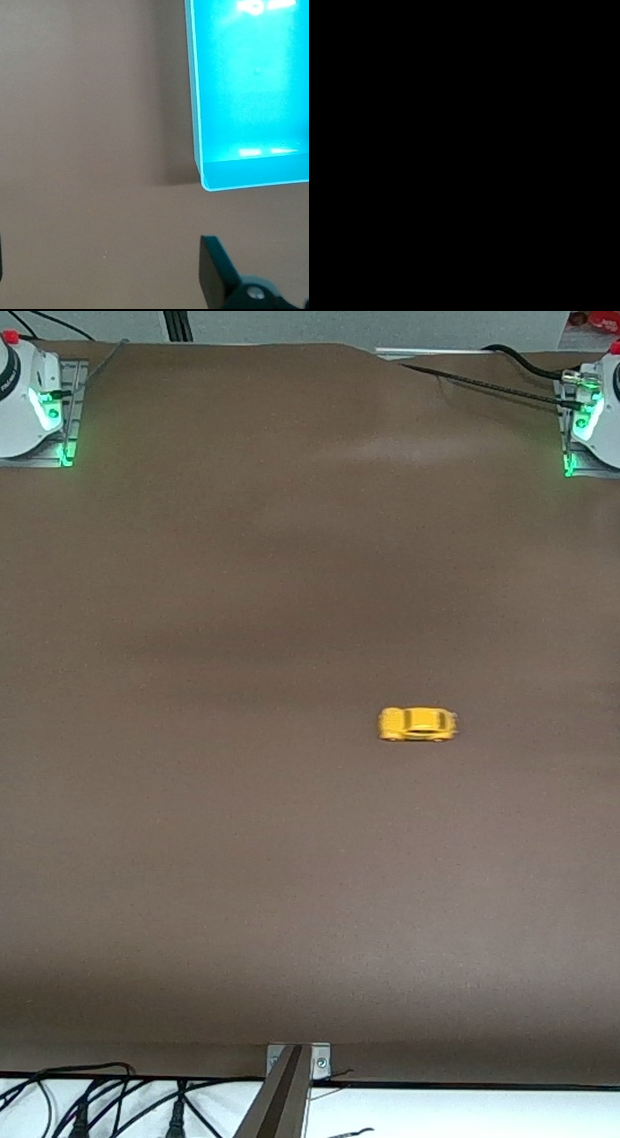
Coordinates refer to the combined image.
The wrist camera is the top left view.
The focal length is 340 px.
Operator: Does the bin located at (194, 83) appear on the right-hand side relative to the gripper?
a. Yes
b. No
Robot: a.
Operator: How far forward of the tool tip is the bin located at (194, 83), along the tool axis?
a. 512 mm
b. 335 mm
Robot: b.
